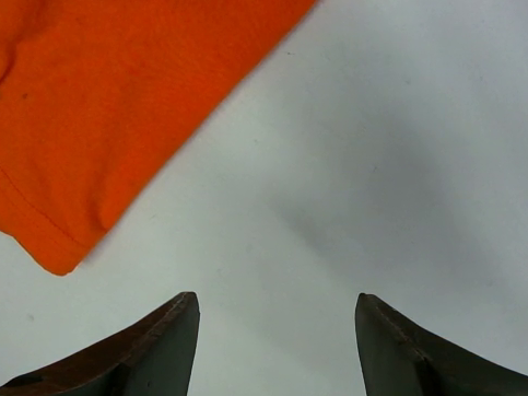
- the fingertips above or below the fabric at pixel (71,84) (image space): below
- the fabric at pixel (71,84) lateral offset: 86 millimetres left
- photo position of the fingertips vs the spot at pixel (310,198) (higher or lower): lower
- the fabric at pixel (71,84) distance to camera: 179 millimetres
